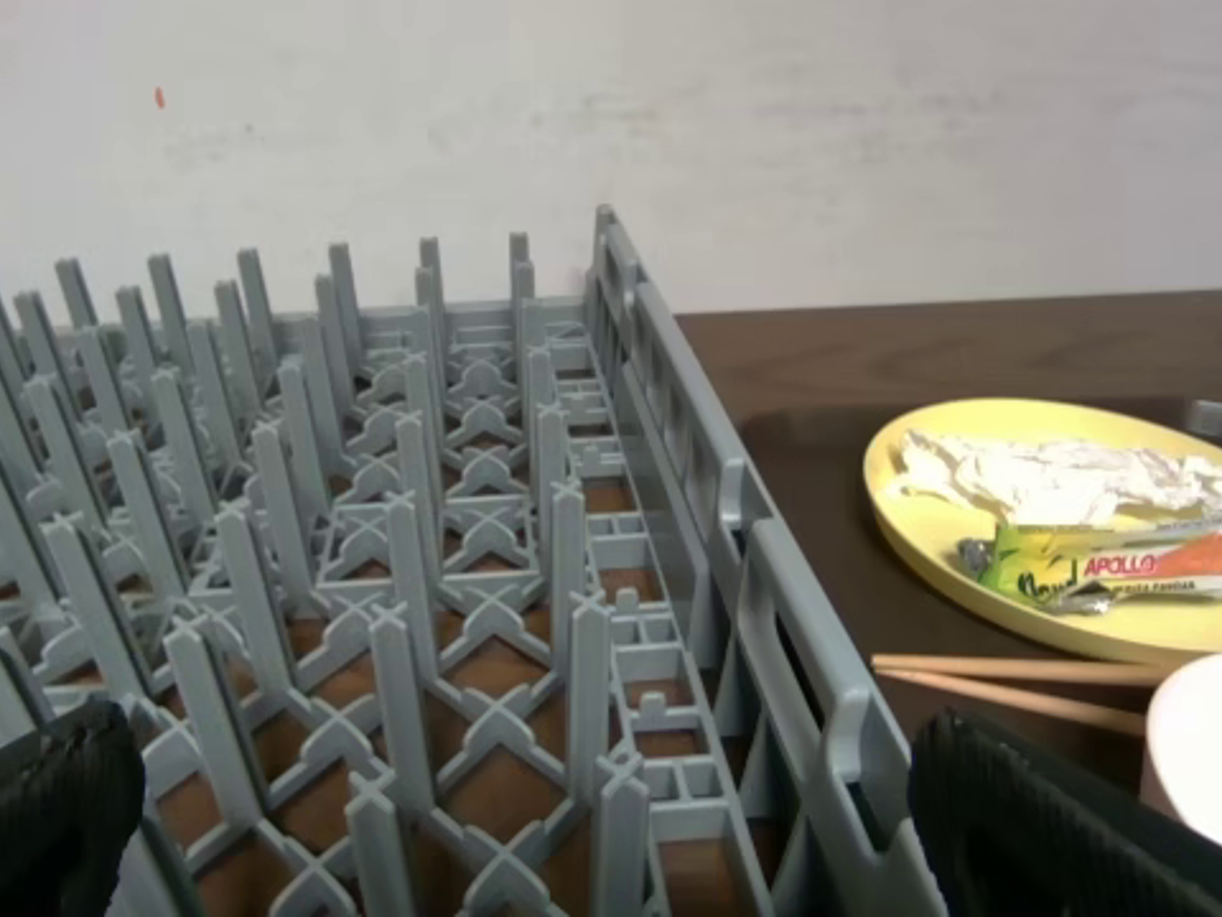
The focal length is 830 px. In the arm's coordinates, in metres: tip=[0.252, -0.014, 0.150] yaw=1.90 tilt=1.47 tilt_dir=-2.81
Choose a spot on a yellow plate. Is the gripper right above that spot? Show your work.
Yellow plate: pixel (1151, 632)
Going straight down, the gripper lands: below the image
Gap right in the image ~ 0.241 m
Gap up in the image ~ 0.171 m
Image right, in the arm's axes = (cos(yaw), sin(yaw)) = (cos(1.90), sin(1.90)) = (-0.323, 0.946)
Image up, in the arm's axes = (-sin(yaw), cos(yaw)) = (-0.946, -0.323)
Move = gap right * image right + gap up * image up = 0.241 * (-0.323, 0.946) + 0.171 * (-0.946, -0.323) = (-0.240, 0.173) m
Goal = tip + move = (0.252, -0.014) + (-0.240, 0.173) = (0.012, 0.159) m
Distance to move = sqrt((-0.240)**2 + 0.173**2) = 0.296 m
Lined up (within 0.02 m)? 0.296 >= 0.02, so no
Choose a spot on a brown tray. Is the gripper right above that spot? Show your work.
Brown tray: pixel (805, 441)
Going straight down, the gripper lands: below the image
Gap right in the image ~ 0.151 m
Gap up in the image ~ 0.321 m
Image right, in the arm's axes = (cos(yaw), sin(yaw)) = (cos(1.90), sin(1.90)) = (-0.323, 0.946)
Image up, in the arm's axes = (-sin(yaw), cos(yaw)) = (-0.946, -0.323)
Move = gap right * image right + gap up * image up = 0.151 * (-0.323, 0.946) + 0.321 * (-0.946, -0.323) = (-0.352, 0.039) m
Goal = tip + move = (0.252, -0.014) + (-0.352, 0.039) = (-0.100, 0.025) m
Distance to move = sqrt((-0.352)**2 + 0.039**2) = 0.354 m
Lined up (within 0.02 m)? 0.354 >= 0.02, so no
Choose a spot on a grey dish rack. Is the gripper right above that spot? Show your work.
Grey dish rack: pixel (189, 472)
Going straight down, the gripper lands: below the image
Gap right in the image ~ -0.155 m
Gap up in the image ~ 0.260 m
Image right, in the arm's axes = (cos(yaw), sin(yaw)) = (cos(1.90), sin(1.90)) = (-0.323, 0.946)
Image up, in the arm's axes = (-sin(yaw), cos(yaw)) = (-0.946, -0.323)
Move = gap right * image right + gap up * image up = -0.155 * (-0.323, 0.946) + 0.260 * (-0.946, -0.323) = (-0.196, -0.231) m
Goal = tip + move = (0.252, -0.014) + (-0.196, -0.231) = (0.056, -0.245) m
Distance to move = sqrt((-0.196)**2 + (-0.231)**2) = 0.303 m
Lined up (within 0.02 m)? 0.303 >= 0.02, so no
